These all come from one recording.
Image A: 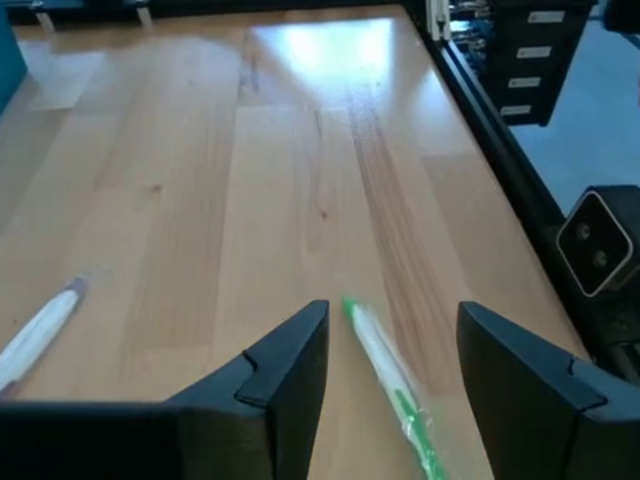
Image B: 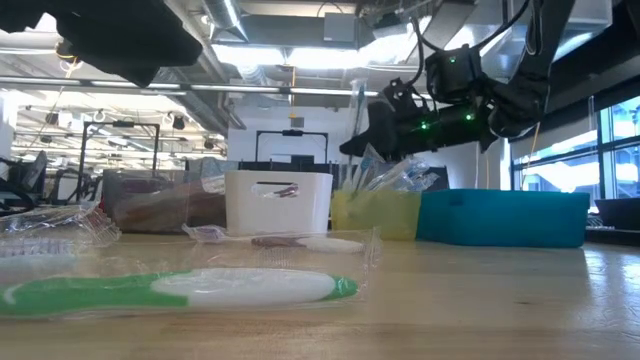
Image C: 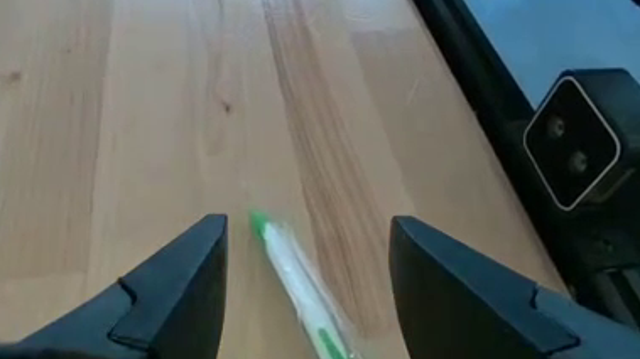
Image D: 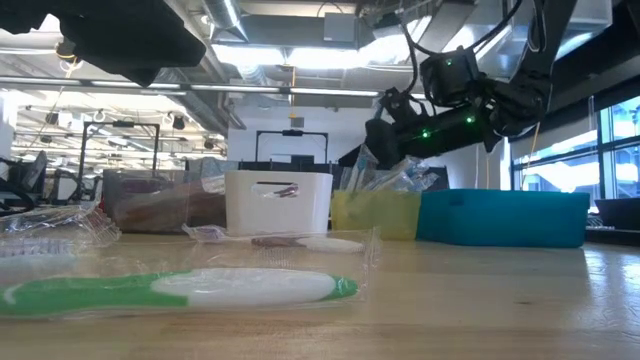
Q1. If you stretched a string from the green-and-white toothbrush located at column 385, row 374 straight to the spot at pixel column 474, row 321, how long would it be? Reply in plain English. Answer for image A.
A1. Straight-line distance, the green-and-white toothbrush located at column 385, row 374 to the spot at pixel column 474, row 321: 11.8 cm.

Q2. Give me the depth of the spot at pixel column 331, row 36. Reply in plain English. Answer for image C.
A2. Seen from the camera, the spot at pixel column 331, row 36 lies at a depth of 32.1 cm.

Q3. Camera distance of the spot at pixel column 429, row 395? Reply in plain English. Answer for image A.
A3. The camera sees the spot at pixel column 429, row 395 at a depth of 19.8 cm.

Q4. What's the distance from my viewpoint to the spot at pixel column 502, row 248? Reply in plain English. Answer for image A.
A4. The camera sees the spot at pixel column 502, row 248 at a depth of 25.7 cm.

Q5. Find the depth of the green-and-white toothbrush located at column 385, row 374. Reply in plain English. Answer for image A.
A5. The distance between the lens and the green-and-white toothbrush located at column 385, row 374 is 19.9 cm.

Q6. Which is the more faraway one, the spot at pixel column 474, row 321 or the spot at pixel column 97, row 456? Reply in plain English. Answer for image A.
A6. Between the spot at pixel column 474, row 321 and the spot at pixel column 97, row 456, the object deeper in the scene is the spot at pixel column 474, row 321.

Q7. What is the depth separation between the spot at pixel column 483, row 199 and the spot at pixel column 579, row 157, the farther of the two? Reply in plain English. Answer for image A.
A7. Depth-wise, the spot at pixel column 579, row 157 exceeds the spot at pixel column 483, row 199 by 131.4 cm.

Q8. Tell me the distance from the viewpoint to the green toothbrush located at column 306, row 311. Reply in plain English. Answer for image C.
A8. The green toothbrush located at column 306, row 311 lies at roughly 20.4 cm from the camera.

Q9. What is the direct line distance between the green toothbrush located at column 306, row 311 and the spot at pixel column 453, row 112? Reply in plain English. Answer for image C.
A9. Going straight from the green toothbrush located at column 306, row 311 to the spot at pixel column 453, row 112 covers 14.0 cm.

